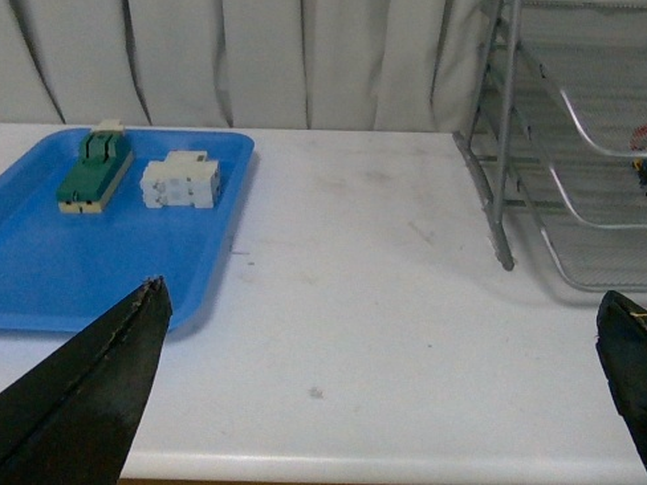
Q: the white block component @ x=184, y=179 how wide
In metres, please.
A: 0.081 metres wide.
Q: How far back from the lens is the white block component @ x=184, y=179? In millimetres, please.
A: About 568 millimetres from the camera.
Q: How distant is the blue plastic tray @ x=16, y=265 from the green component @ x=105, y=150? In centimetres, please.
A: It comes to 16.4 centimetres.
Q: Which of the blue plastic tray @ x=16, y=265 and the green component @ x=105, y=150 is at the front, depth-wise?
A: Should be the blue plastic tray.
